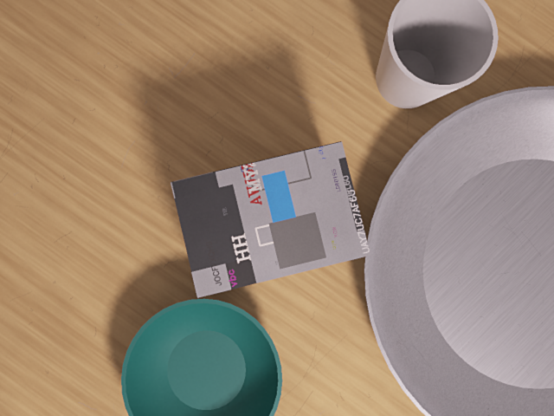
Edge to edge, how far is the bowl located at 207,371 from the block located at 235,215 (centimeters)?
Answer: about 0.5 centimeters
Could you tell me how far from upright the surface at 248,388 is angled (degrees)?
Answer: about 51°
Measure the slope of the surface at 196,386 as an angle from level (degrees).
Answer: about 0°
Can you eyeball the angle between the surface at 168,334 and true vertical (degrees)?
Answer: about 45°
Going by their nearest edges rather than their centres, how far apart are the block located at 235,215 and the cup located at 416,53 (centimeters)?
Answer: about 5.6 centimeters
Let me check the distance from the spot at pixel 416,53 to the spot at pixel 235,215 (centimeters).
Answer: about 20.5 centimeters
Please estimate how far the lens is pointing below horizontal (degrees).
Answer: about 86°
